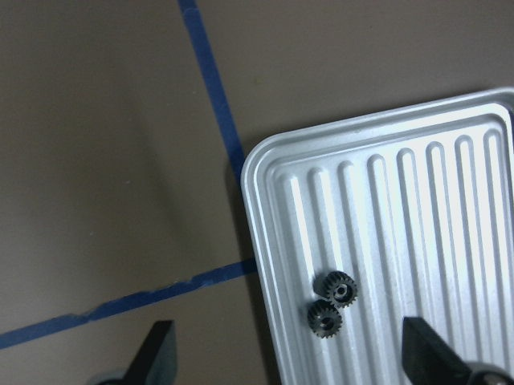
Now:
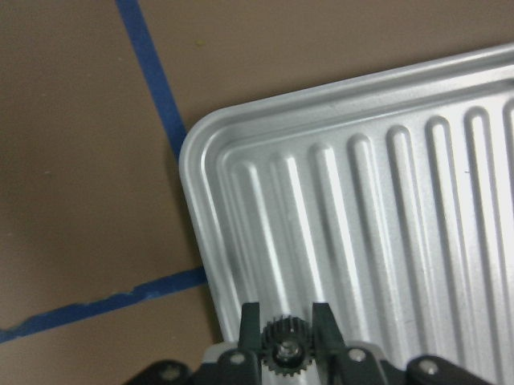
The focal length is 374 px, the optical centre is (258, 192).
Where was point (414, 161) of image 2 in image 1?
[417, 176]
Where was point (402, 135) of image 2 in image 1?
[409, 155]
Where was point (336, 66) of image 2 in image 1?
[360, 102]
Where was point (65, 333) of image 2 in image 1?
[132, 316]
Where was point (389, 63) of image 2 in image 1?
[400, 100]
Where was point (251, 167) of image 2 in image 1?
[293, 179]
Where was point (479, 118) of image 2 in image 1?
[465, 143]
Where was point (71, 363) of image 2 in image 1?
[136, 342]
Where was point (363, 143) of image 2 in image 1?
[379, 161]
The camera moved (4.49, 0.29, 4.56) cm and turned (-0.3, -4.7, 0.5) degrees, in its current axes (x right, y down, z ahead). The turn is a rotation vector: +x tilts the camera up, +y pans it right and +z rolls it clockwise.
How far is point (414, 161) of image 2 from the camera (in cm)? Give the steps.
In image 1: (417, 176)
Lens distortion: small
With the camera's turn undone = (417, 176) rotated by (0.3, 4.7, -0.5) degrees = (455, 172)
Parallax in x = 455 − 414 = 41 px
Pixels from centre = 455 − 258 = 197 px
Depth = (focal length × move right − pixels from centre × move ahead) ÷ parallax = (374 × 4.49 − 197 × 4.56) ÷ 41 = (1679.26 − 898.32) ÷ 41 = 780.94 ÷ 41 = 19.0 cm
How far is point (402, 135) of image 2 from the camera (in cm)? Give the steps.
In image 1: (409, 155)
Lens distortion: small
With the camera's turn undone = (409, 155) rotated by (0.3, 4.7, -0.5) degrees = (446, 150)
Parallax in x = 446 − 402 = 44 px
Pixels from centre = 446 − 258 = 188 px
Depth = (focal length × move right − pixels from centre × move ahead) ÷ parallax = (374 × 4.49 − 188 × 4.56) ÷ 44 = (1679.26 − 857.28) ÷ 44 = 821.98 ÷ 44 = 18.7 cm
